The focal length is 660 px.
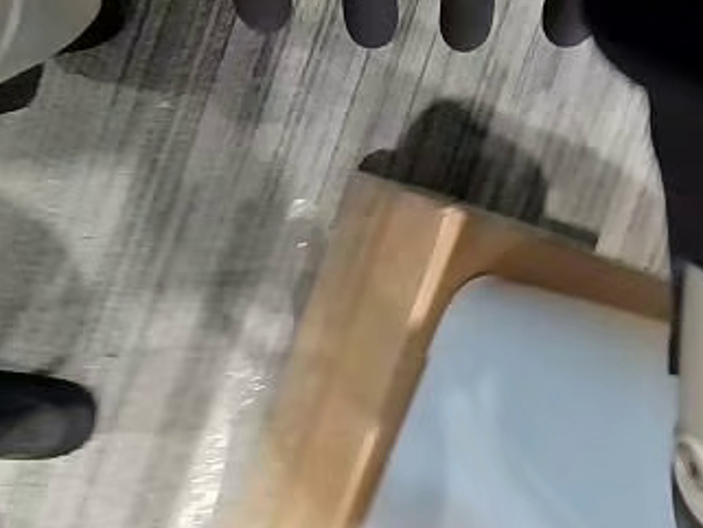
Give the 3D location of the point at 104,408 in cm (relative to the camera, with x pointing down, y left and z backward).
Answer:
(11.9, 20.5, -61.1)

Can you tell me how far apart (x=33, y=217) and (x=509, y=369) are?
0.388 metres

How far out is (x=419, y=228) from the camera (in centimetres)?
59.5

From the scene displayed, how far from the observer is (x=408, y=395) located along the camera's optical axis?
0.546 meters

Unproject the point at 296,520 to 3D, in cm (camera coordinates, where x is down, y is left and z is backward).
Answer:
(23.5, 4.7, -65.3)

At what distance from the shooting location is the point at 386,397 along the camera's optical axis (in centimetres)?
57.0

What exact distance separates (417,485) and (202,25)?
0.407 metres

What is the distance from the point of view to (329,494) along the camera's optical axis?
0.614m

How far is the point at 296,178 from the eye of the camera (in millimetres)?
608

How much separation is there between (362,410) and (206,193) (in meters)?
0.232

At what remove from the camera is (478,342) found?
488mm

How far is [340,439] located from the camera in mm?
616

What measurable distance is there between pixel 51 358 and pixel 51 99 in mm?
209

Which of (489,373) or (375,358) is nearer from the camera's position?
(489,373)

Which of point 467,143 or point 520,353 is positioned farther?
point 467,143

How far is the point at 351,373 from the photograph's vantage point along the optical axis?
0.625 metres

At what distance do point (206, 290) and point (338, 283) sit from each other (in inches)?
4.59

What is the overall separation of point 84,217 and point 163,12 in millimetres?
179

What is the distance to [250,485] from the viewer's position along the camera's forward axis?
66.4 centimetres

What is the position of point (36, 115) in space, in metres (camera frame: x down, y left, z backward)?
(-0.117, 0.240, -0.542)

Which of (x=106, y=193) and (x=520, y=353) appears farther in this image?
(x=106, y=193)
